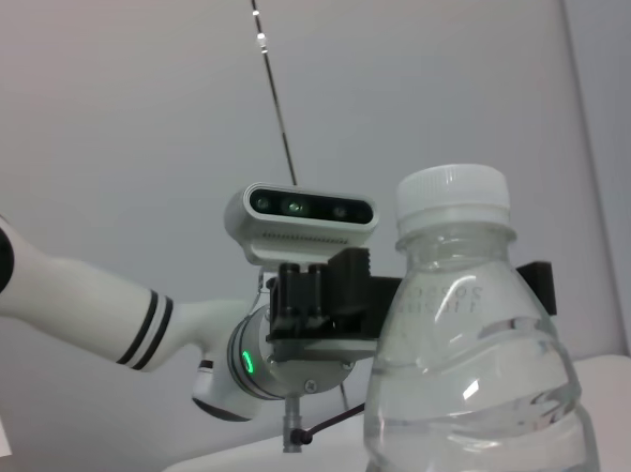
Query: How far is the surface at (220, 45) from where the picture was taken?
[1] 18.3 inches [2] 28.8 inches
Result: 2
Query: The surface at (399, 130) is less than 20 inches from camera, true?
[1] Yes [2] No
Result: 2
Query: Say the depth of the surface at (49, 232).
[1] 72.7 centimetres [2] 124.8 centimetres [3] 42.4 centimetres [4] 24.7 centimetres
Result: 1
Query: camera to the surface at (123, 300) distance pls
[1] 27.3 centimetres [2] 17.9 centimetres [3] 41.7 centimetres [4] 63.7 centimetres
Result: 3
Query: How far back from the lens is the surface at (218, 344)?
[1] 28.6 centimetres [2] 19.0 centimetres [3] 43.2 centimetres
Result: 3
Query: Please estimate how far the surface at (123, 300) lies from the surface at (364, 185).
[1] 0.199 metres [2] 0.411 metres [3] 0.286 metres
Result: 2
